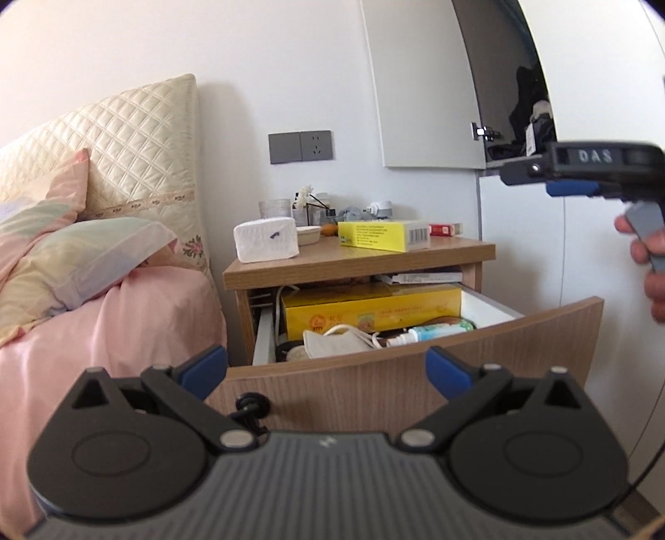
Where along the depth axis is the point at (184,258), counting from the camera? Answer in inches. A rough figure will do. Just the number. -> 26
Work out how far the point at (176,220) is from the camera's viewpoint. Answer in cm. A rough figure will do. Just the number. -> 65
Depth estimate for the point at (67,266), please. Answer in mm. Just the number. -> 315
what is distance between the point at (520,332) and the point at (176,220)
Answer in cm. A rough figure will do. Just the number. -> 70
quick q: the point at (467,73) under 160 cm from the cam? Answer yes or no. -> Yes
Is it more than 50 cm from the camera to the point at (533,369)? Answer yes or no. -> No
